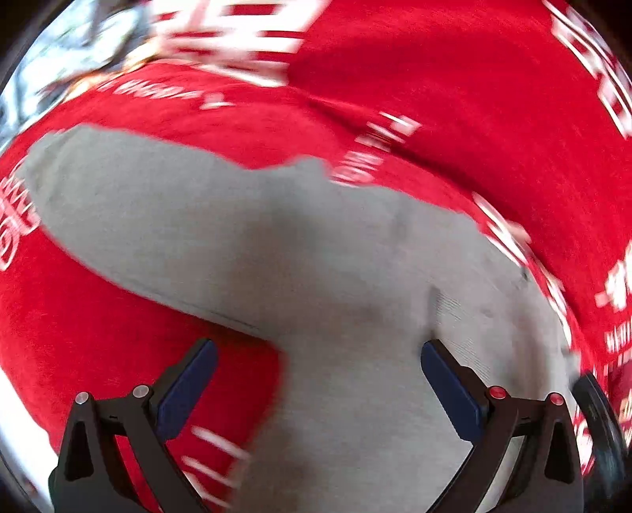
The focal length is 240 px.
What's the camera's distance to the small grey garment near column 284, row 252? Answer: 15.6 cm
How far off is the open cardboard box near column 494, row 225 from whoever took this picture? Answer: open cardboard box not visible
